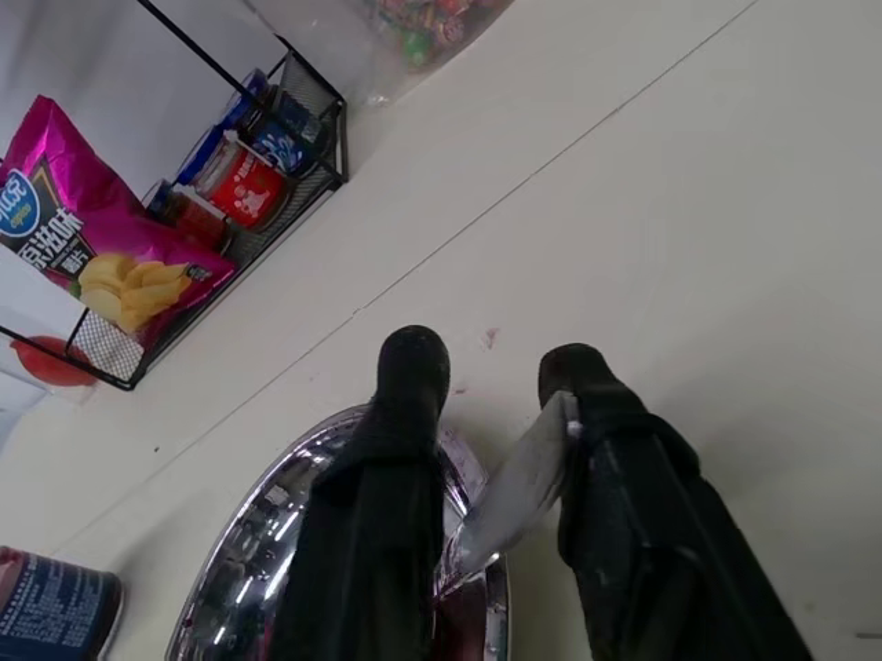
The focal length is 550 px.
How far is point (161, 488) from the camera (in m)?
0.33
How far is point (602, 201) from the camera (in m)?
0.20
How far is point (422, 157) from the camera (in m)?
0.34
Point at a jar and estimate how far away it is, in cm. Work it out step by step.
Position in the image: (225, 172)
Endpoints: (216, 207), (256, 156)
Span in the image = sqrt((256 - 216)^2 + (207 - 156)^2) = 65 px
Actual span: about 5.5 cm
Depth = focal length * actual span / span in the image = 550 * 5.5 / 65 = 46.5 cm
